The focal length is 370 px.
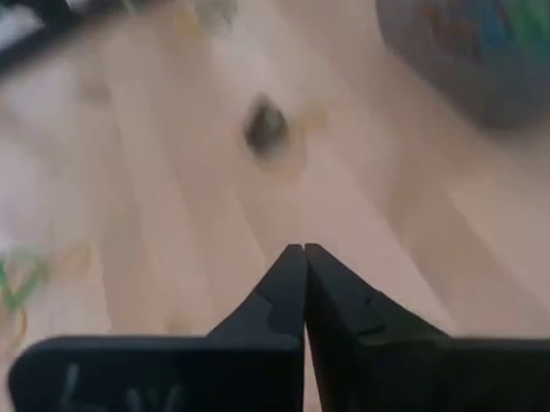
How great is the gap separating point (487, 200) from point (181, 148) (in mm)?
279

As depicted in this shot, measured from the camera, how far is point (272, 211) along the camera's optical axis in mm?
314

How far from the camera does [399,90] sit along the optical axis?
340mm

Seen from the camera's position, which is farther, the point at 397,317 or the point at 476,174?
the point at 476,174

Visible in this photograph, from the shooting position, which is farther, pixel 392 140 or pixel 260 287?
pixel 392 140

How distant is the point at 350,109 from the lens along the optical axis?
34.6 cm

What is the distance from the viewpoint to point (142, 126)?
1.375 ft

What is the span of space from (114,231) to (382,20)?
0.32 meters

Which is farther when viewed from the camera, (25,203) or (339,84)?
(25,203)

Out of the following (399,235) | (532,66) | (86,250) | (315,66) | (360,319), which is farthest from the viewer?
(315,66)

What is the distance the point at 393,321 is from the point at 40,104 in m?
0.59

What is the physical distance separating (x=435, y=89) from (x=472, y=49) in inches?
1.60

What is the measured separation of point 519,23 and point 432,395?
0.38 meters

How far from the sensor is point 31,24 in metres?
0.59

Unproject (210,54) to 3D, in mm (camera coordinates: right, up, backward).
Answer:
(-79, 185, -450)

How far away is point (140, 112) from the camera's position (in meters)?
0.43

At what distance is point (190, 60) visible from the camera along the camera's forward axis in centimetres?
45.6

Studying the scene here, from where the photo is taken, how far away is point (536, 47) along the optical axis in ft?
1.02

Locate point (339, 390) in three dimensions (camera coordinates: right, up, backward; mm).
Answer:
(12, -36, -72)

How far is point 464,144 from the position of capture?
0.29 meters

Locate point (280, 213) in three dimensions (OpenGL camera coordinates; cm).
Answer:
(0.4, -0.6, -31.1)

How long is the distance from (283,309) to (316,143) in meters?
0.28

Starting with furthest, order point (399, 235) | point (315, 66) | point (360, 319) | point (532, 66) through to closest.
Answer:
1. point (315, 66)
2. point (532, 66)
3. point (399, 235)
4. point (360, 319)
